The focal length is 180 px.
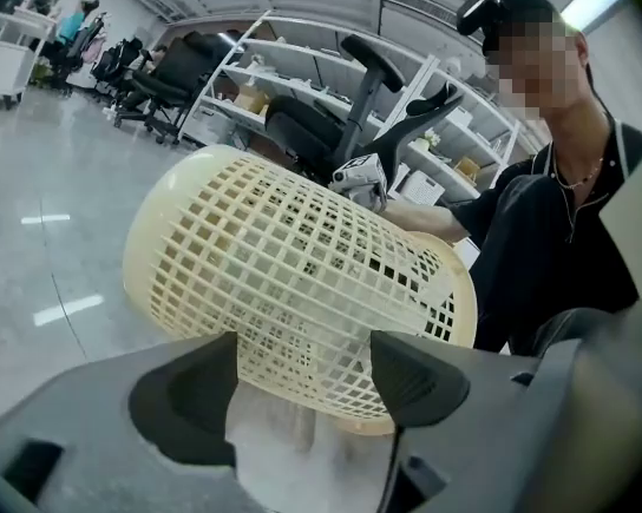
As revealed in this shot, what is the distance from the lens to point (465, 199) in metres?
1.36

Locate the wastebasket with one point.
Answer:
[283,277]

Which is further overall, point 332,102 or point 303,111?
point 332,102

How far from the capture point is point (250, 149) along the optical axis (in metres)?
1.78

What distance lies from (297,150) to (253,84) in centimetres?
148.2

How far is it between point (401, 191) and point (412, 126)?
738mm

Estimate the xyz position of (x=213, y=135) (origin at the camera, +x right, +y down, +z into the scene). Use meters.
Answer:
(-1.111, -1.267, 1.424)

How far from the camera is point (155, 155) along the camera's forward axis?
0.68 meters

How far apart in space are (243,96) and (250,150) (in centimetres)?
62.9

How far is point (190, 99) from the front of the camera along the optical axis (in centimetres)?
93.9

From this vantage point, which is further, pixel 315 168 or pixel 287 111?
pixel 315 168

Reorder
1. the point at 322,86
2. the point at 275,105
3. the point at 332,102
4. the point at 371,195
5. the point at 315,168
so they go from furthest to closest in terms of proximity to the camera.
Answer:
the point at 322,86
the point at 332,102
the point at 315,168
the point at 275,105
the point at 371,195

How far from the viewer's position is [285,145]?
2.030ft

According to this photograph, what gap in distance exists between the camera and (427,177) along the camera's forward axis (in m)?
1.16

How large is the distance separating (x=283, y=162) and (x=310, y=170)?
140.5cm

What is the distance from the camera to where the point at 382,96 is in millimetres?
1281

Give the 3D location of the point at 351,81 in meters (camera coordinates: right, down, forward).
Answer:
(0.336, -1.712, 1.302)

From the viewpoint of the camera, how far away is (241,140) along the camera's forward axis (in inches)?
57.20
